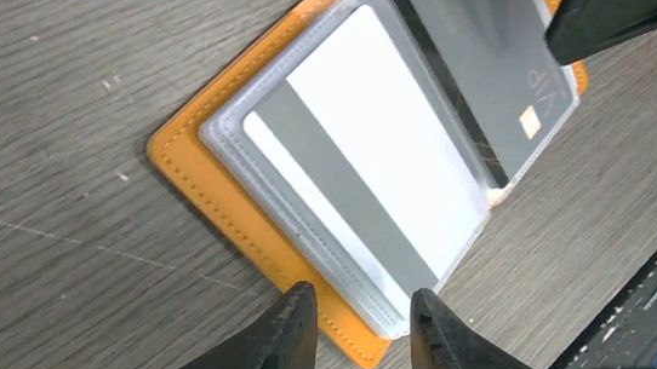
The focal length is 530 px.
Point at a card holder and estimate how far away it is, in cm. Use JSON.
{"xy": [217, 168], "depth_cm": 13.9}
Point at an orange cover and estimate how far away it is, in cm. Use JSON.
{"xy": [182, 156], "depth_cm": 13.6}
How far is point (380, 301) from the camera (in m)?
0.167
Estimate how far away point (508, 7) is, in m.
0.183
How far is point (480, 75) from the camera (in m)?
0.178
